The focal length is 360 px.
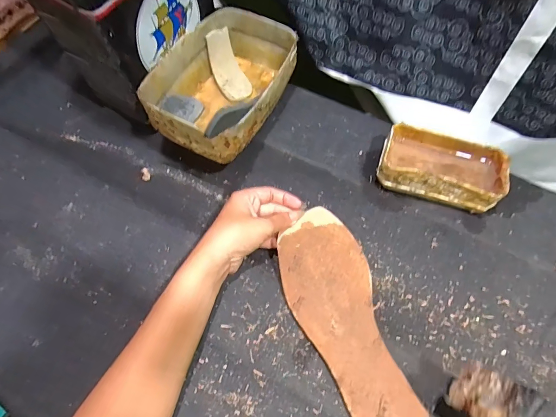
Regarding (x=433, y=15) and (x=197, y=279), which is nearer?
(x=197, y=279)

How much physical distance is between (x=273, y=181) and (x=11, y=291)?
0.30 m

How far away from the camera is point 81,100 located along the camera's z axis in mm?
506

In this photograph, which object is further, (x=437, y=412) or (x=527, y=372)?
(x=527, y=372)

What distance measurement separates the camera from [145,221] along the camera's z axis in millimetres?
397

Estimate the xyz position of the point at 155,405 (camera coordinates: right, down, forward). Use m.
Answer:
(-0.096, 0.154, 0.285)

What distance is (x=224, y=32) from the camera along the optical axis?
1.505 ft

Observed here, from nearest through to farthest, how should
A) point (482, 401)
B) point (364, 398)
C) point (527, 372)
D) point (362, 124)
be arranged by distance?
point (482, 401) < point (364, 398) < point (527, 372) < point (362, 124)

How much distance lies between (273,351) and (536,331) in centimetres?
26.5

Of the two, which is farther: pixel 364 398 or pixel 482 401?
pixel 364 398

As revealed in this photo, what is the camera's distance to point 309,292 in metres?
0.35

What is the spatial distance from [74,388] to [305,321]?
218 millimetres

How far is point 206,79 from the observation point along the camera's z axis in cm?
47.3

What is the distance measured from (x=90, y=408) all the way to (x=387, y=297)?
11.28 inches

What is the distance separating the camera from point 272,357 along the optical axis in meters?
0.34

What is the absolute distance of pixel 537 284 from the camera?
1.222ft

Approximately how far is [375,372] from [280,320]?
0.10 metres

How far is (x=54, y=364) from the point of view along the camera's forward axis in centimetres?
33.9

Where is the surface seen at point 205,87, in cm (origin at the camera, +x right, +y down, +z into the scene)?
(-9.4, -15.7, 47.3)

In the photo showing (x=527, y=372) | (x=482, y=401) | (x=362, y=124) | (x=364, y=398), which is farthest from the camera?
(x=362, y=124)

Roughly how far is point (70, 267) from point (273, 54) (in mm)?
345

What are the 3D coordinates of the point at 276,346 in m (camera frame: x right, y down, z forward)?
(-0.002, 0.129, 0.341)

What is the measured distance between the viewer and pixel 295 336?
0.34 metres
